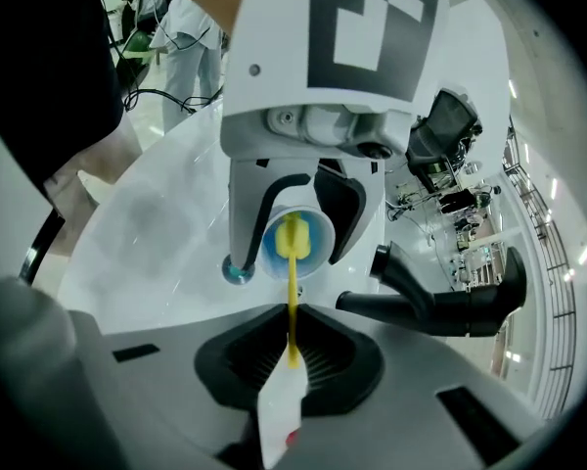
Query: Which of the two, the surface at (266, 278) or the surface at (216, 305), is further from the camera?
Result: The surface at (266, 278)
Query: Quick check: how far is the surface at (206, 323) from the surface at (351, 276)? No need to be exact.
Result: 21 centimetres
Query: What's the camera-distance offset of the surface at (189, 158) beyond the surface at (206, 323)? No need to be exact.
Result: 12 centimetres
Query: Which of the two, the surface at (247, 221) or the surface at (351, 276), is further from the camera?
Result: The surface at (351, 276)
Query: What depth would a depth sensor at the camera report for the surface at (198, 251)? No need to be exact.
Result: 15 centimetres
